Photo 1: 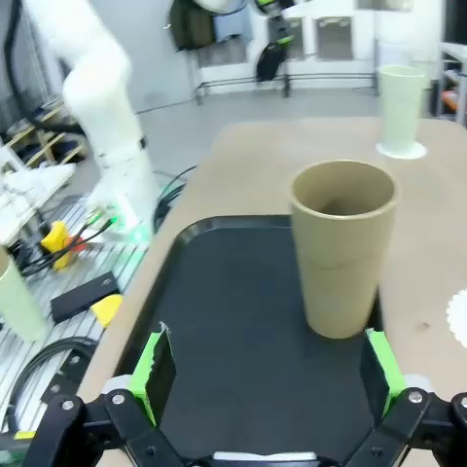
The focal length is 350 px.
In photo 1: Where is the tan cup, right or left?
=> Right.
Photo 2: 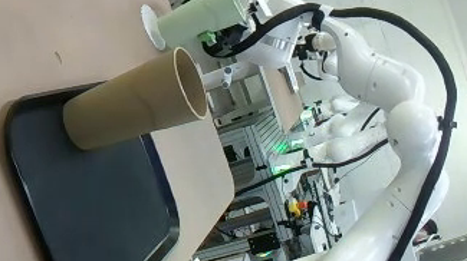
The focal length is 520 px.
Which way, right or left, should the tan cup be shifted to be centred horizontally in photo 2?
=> Right.
